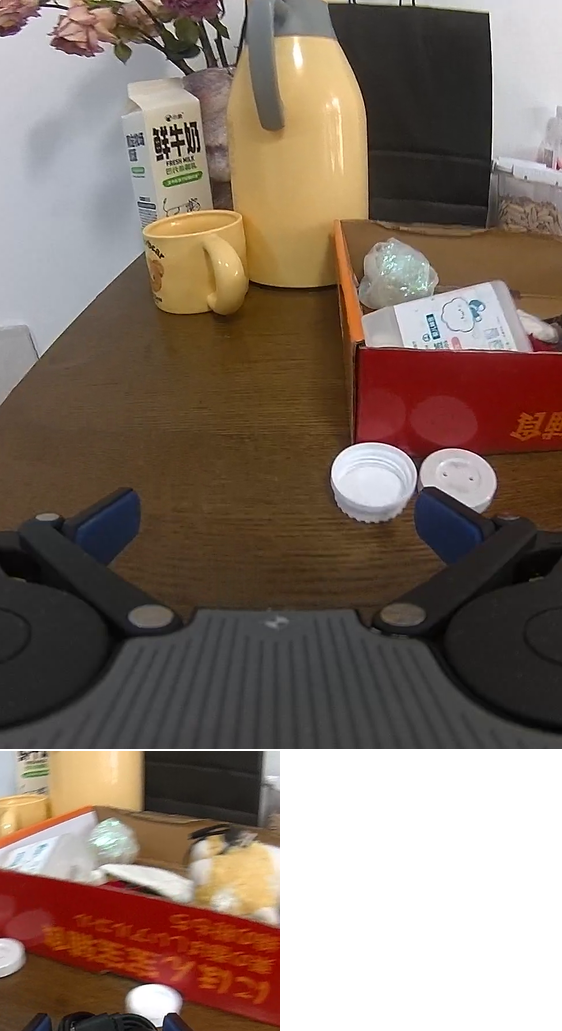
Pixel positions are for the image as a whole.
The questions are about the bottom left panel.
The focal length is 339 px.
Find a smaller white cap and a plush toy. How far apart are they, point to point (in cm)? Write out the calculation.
Smaller white cap: at (154, 999), depth ~ 20.1 cm
Plush toy: at (257, 881), depth ~ 18.5 cm
Offset across the image ~ 9.3 cm
Depth offset = 20.1 - 18.5 = 1.6 cm
Straight-line distance = sqrt(offset across the image**2 + depth offset**2) = sqrt(9.3**2 + 1.6**2) = 9.4 cm
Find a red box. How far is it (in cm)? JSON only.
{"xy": [198, 949], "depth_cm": 18.6}
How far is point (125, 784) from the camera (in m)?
0.427
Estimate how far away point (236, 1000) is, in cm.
19.3
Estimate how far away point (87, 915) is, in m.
0.210
